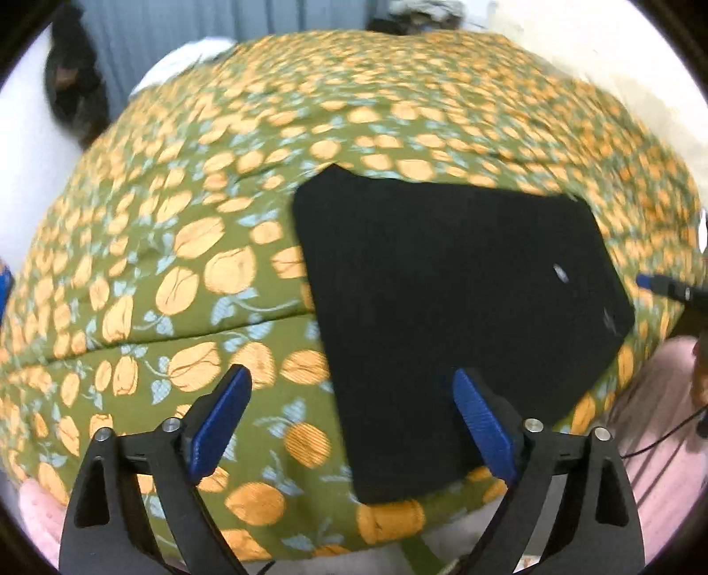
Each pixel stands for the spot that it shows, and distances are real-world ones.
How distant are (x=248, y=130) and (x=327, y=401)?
38.6 cm

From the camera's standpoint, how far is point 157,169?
0.308 metres

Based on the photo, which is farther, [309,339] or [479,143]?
[479,143]

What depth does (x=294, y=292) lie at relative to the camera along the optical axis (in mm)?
214

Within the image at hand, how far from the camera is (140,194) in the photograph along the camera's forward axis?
29.0 cm

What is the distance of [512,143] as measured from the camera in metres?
0.396

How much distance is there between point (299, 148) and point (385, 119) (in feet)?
0.514

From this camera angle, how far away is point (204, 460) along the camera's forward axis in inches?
2.40

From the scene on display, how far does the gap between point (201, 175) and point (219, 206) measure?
0.282ft

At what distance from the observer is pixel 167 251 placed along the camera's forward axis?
22.9 cm

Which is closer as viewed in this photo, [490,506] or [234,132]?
[490,506]

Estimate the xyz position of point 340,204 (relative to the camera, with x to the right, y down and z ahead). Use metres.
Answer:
(-0.009, -0.078, 0.230)

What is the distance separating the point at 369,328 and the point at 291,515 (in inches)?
5.63

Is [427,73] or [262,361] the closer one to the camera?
[262,361]

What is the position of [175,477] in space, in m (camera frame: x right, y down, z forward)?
(-0.043, 0.046, 0.045)

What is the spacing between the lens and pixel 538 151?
0.387m

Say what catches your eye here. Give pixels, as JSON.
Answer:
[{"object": "black pants", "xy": [455, 301]}]

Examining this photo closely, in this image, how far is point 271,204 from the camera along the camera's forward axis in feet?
0.870
